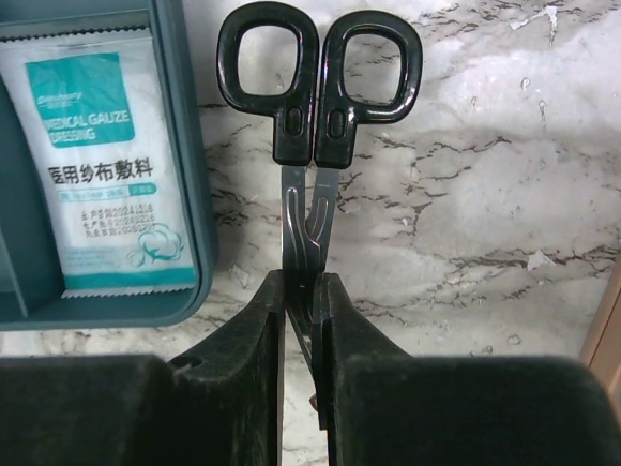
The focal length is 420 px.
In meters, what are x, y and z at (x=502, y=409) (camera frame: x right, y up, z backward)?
(0.015, -0.013, -0.031)

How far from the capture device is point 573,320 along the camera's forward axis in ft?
0.566

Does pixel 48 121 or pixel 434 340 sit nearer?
pixel 48 121

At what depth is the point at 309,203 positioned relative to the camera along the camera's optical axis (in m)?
0.163

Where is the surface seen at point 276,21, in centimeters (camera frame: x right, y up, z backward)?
(-1.0, 6.5, -12.9)

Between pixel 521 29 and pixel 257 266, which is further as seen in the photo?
pixel 257 266

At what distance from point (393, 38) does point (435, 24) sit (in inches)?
1.05

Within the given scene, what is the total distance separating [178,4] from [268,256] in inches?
3.85

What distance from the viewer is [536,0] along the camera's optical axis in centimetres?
13.9

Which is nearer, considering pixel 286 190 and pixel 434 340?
pixel 286 190

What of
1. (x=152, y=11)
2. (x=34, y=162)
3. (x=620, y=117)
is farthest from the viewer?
(x=34, y=162)

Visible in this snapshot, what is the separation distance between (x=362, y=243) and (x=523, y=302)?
7.2 centimetres

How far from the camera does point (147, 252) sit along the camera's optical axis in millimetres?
175

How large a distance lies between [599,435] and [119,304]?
17.3cm

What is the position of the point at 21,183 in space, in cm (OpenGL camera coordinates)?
(-11.4, 2.0, -16.8)

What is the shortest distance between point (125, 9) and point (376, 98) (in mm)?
96

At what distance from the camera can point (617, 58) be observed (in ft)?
0.465

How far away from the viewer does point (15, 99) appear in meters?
0.161

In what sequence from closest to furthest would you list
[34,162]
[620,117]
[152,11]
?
[152,11]
[620,117]
[34,162]

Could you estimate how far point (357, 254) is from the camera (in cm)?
17.3

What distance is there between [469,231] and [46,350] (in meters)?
0.201

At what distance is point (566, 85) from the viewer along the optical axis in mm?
146

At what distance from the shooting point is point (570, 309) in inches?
6.74
